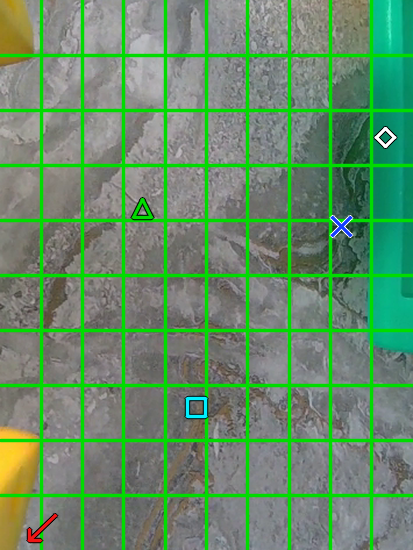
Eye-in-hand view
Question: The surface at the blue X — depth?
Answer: 16.2 cm

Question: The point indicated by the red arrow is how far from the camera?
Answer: 13.7 cm

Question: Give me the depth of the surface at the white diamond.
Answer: 13.4 cm

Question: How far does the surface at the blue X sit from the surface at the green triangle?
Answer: 7.1 cm

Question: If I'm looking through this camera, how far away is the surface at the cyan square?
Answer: 14.9 cm

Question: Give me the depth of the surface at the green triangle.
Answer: 14.6 cm

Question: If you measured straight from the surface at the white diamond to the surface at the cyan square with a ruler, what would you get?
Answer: 10.2 cm

